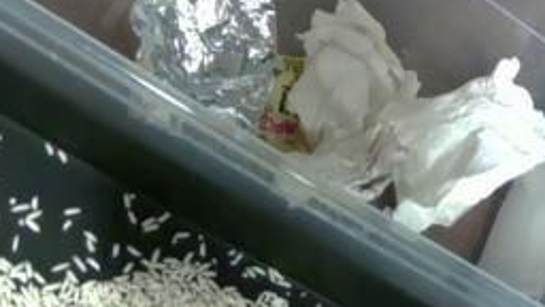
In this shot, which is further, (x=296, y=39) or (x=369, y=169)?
(x=296, y=39)

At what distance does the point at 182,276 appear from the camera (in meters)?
0.29

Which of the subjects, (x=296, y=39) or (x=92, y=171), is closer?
(x=92, y=171)

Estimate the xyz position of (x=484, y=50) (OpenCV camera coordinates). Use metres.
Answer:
(0.098, -0.048, 0.317)

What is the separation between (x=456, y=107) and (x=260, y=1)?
3.67 inches

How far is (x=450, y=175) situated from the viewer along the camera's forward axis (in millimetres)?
287

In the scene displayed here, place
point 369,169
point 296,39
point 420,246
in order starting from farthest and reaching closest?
point 296,39 → point 369,169 → point 420,246

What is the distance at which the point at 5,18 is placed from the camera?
0.21 meters

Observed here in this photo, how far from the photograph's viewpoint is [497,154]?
11.17 inches

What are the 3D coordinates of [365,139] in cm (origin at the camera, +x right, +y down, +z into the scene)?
(3.9, -0.6, 28.6)

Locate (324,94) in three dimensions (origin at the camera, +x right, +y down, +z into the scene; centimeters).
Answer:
(2.3, -2.6, 30.6)

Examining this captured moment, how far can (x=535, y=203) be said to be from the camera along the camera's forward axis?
308mm

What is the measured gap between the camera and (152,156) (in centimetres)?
28.6

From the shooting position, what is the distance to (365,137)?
0.941 ft

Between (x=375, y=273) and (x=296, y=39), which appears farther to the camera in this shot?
(x=296, y=39)

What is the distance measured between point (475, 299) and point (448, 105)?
8.5 centimetres

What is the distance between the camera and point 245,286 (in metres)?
0.30

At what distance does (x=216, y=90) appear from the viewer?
29.5cm

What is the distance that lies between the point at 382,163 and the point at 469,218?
8.1cm

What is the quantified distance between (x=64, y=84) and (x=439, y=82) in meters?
0.18

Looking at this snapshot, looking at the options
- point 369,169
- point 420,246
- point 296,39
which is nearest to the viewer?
point 420,246

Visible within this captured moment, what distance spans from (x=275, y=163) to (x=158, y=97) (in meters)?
0.04

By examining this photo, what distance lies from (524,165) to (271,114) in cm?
11.1
